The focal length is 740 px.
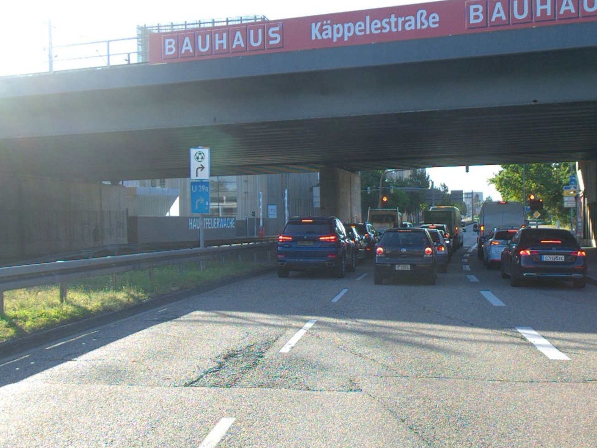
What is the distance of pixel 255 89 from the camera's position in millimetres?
26789

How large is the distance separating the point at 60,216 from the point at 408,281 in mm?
37619

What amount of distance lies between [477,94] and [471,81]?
1.43 feet

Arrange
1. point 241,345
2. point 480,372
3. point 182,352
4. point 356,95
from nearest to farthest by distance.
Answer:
point 480,372 < point 182,352 < point 241,345 < point 356,95

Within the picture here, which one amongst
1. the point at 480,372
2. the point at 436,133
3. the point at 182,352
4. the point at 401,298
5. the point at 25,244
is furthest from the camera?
the point at 25,244

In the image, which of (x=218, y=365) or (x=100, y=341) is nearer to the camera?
(x=218, y=365)

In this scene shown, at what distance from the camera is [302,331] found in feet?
34.5

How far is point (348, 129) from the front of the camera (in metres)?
29.3

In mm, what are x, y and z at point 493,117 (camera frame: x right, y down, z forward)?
(6995, -3645, 26230)

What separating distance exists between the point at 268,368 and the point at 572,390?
3105 mm

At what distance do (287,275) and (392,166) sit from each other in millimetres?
29688

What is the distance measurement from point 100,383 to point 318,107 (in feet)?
64.7

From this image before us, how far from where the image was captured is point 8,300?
1273 centimetres

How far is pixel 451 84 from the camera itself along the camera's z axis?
2407 centimetres

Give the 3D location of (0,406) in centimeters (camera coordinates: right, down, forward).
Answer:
(-246, 144, 630)

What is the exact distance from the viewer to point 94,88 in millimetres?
26809

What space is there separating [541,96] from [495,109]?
172cm

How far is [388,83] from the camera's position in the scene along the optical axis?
979 inches

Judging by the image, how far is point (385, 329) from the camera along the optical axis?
1070 cm

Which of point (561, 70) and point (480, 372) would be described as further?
point (561, 70)

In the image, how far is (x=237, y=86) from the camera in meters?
27.1

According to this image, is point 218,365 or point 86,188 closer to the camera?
point 218,365

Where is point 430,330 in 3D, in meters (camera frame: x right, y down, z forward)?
(1.90, 1.46, 10.52)
